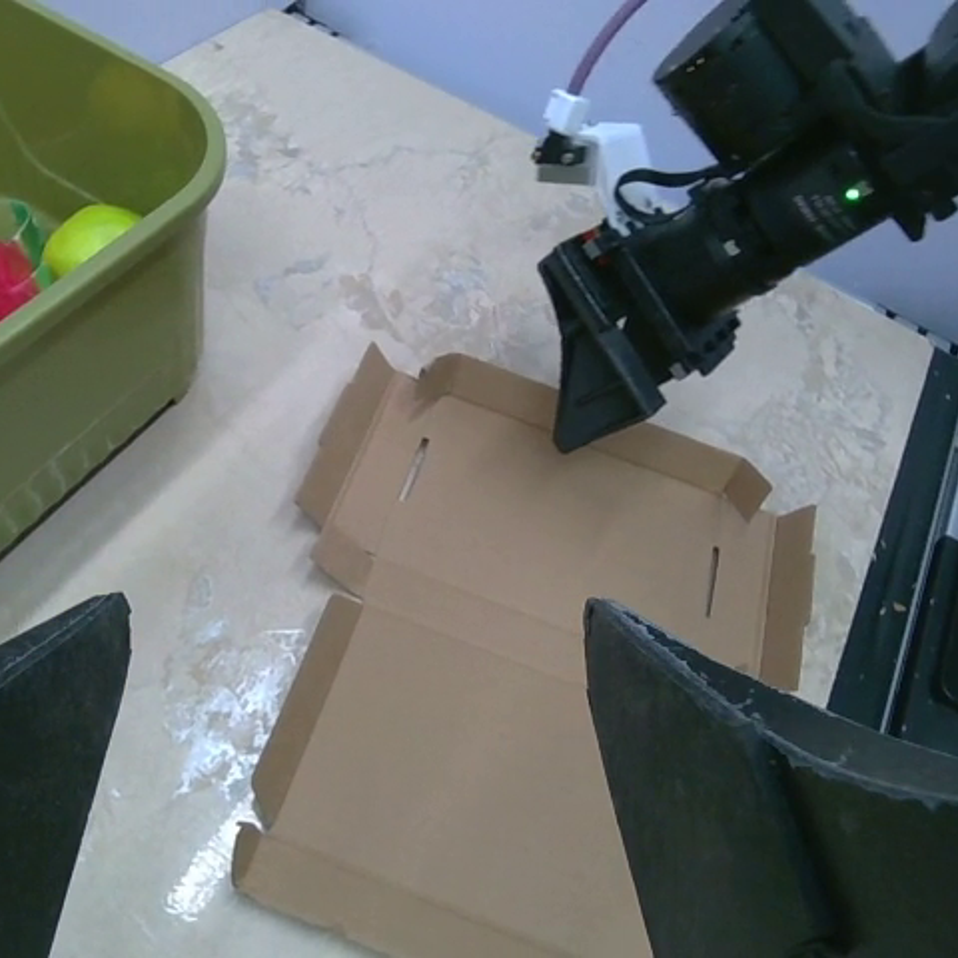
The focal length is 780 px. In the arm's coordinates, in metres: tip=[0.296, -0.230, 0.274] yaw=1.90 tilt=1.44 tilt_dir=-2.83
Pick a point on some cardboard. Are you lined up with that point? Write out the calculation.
Cardboard: pixel (434, 809)
Where the gripper would land if it went straight down: (308, 852)
Gap right in the image: about 0.061 m
Gap up in the image: about 0.021 m
Image right, in the arm's axes = (cos(yaw), sin(yaw)) = (cos(1.90), sin(1.90)) = (-0.323, 0.946)
Image up, in the arm's axes = (-sin(yaw), cos(yaw)) = (-0.946, -0.323)
Move = gap right * image right + gap up * image up = 0.061 * (-0.323, 0.946) + 0.021 * (-0.946, -0.323) = (-0.040, 0.051) m
Target = tip + move = (0.296, -0.230) + (-0.040, 0.051) = (0.256, -0.179) m
Length of the move = sqrt((-0.040)^2 + 0.051^2) = 0.065 m
Lined up (within 0.02 m)? 0.065 >= 0.02, so no
